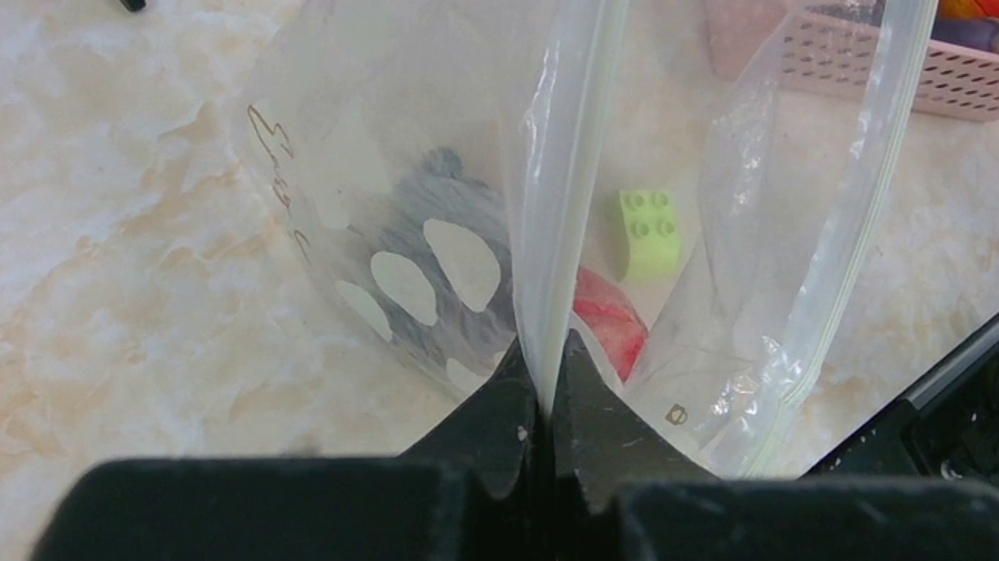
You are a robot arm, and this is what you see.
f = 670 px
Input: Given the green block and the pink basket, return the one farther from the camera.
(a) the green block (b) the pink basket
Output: (b) the pink basket
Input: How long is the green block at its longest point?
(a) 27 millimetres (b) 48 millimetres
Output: (b) 48 millimetres
